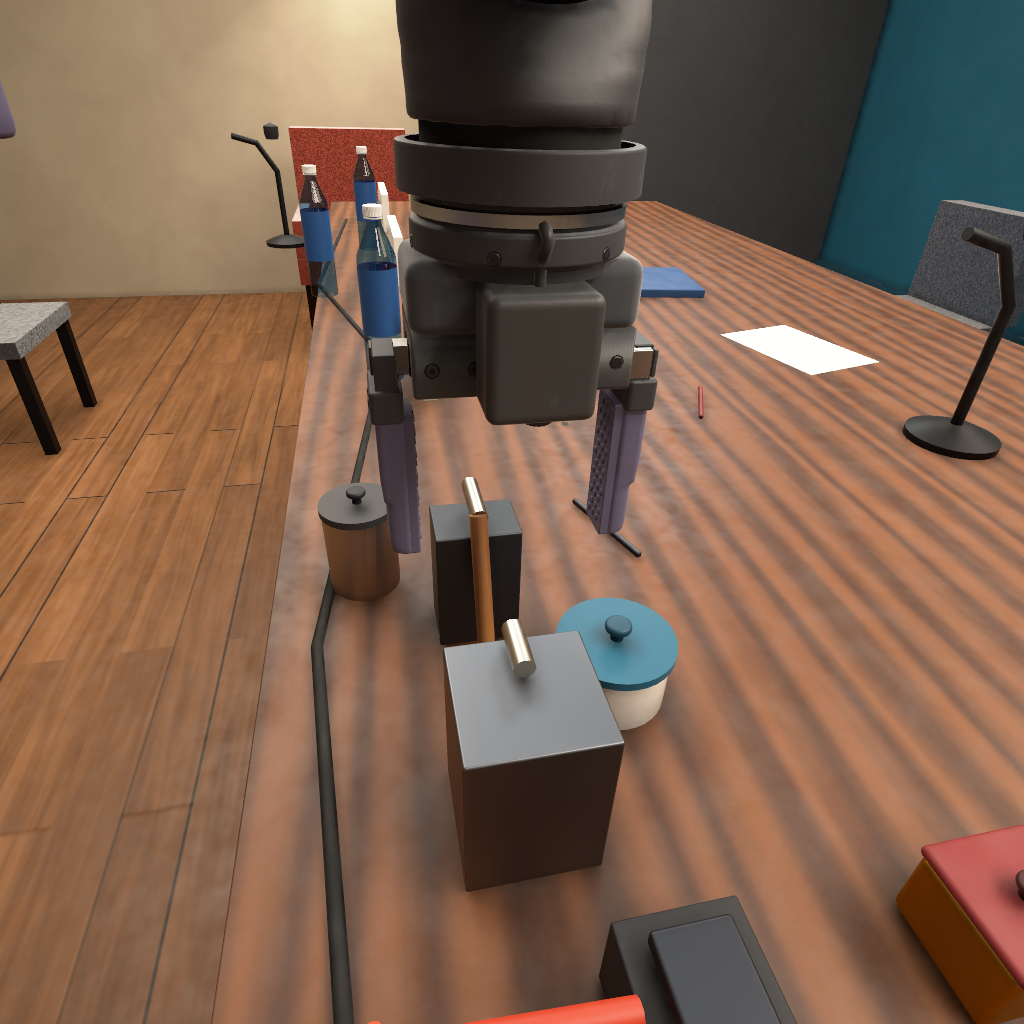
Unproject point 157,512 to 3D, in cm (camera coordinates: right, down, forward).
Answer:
(-121.1, 0.2, 221.2)

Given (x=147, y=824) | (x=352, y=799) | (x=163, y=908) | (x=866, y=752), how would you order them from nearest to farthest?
1. (x=352, y=799)
2. (x=866, y=752)
3. (x=163, y=908)
4. (x=147, y=824)

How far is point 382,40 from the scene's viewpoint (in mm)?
3868

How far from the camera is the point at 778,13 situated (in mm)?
3701

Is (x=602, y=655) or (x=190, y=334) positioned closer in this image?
(x=602, y=655)

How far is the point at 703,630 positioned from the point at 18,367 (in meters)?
2.654

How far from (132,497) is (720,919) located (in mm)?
2430

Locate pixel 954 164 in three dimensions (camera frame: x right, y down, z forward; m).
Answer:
(2.382, -1.871, 3.485)

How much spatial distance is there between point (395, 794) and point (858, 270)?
4.762 meters

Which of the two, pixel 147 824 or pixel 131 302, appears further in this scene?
pixel 131 302

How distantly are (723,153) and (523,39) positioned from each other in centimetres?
464.5

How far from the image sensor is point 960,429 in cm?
103.8

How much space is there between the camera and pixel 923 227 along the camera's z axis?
12.184 feet

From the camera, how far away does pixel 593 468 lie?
0.250 m

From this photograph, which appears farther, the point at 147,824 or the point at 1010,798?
the point at 147,824

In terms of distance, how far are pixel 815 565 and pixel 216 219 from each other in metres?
4.554

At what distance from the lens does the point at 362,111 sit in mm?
4040

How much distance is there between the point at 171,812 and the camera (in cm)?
131.4

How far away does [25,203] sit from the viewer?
3943 mm

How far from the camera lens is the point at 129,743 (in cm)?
144.7

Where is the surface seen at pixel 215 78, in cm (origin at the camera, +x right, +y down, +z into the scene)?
(-174.3, -254.8, 380.5)

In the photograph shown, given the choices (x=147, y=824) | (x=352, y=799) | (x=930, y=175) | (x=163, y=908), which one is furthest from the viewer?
(x=930, y=175)

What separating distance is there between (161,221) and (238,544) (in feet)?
10.368
